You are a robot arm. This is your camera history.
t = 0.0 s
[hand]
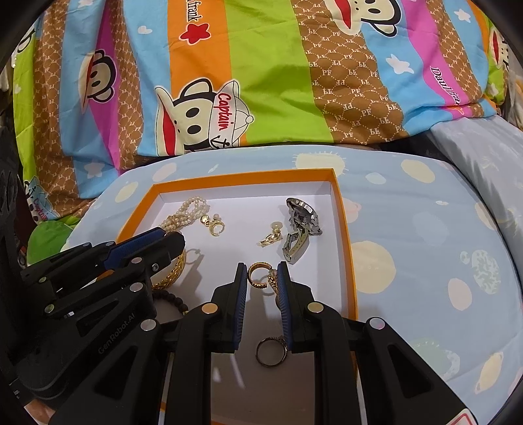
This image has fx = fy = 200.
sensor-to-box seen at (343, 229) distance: 13.4 centimetres.
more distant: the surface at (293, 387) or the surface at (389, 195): The surface at (389, 195).
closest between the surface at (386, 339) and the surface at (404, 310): The surface at (386, 339).
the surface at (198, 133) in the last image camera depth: 34.5 centimetres.
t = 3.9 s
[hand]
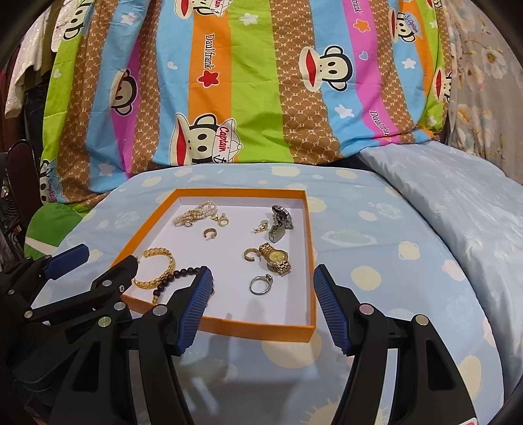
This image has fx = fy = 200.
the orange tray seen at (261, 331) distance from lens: 13.5 centimetres.
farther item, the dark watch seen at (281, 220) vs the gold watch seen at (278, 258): The dark watch.
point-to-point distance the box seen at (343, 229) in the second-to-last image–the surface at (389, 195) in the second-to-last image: 9.6 centimetres.
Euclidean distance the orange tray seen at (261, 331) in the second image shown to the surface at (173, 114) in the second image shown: 60.1 centimetres.
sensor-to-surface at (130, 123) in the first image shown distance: 39.5 centimetres.
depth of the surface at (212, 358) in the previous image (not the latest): 11.1 centimetres.
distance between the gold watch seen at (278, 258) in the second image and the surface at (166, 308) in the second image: 14.4 centimetres.
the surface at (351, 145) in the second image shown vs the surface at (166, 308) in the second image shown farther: The surface at (351, 145) in the second image shown.
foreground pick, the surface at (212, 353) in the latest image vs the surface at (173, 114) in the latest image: The surface at (212, 353) in the latest image.
